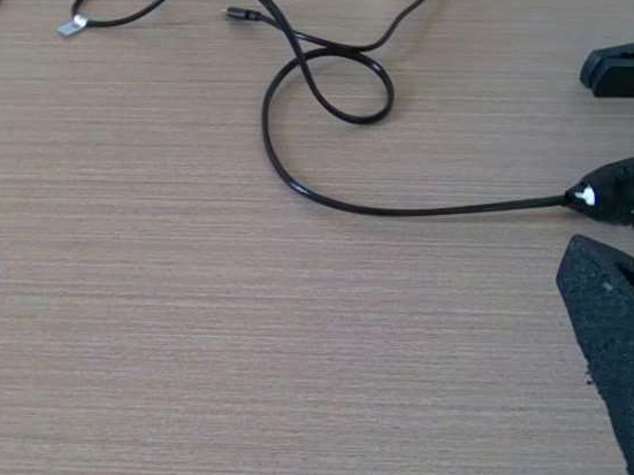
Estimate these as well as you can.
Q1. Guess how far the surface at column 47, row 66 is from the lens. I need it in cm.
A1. 41.5 centimetres

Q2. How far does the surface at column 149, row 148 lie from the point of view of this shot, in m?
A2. 0.377 metres

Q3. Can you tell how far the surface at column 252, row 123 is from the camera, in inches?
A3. 15.6 inches

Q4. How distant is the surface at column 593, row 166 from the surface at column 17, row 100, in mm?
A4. 306 millimetres

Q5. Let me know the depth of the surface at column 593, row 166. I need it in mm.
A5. 400 millimetres

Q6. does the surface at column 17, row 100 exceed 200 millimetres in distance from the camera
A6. yes

